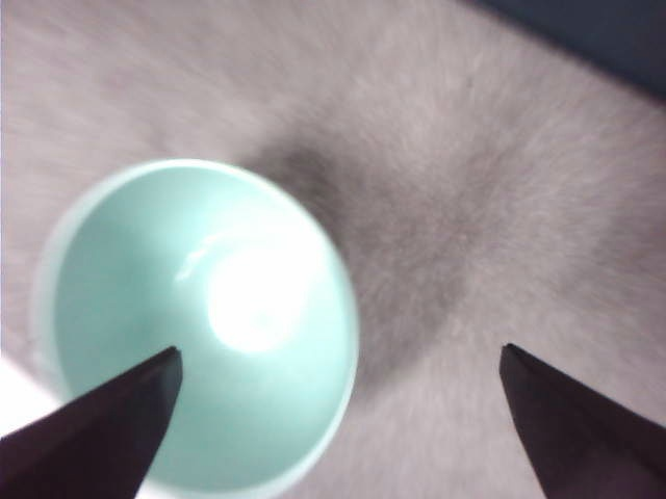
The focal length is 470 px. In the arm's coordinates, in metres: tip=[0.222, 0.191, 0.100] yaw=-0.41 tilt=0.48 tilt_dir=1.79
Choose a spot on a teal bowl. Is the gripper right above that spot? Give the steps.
Teal bowl: at (198, 332)
Going straight down, the gripper lands at: (396, 321)
Gap right in the image ≈ -0.085 m
Gap up in the image ≈ -0.007 m
Image right, in the arm's axes = (cos(yaw), sin(yaw)) = (cos(-0.41), sin(-0.41)) = (0.917, -0.399)
Image up, in the arm's axes = (-sin(yaw), cos(yaw)) = (0.399, 0.917)
Move = gap right · image right + gap up · image up = -0.085 · (0.917, -0.399) + (-0.007) · (0.399, 0.917) = (-0.081, 0.027) m
New position = tip + move = (0.222, 0.191) + (-0.081, 0.027) = (0.141, 0.218) m
Length of the move = √((-0.081)² + 0.027²) = 0.085 m
Lined up (within 0.02 m)? 0.085 ≥ 0.02, so no
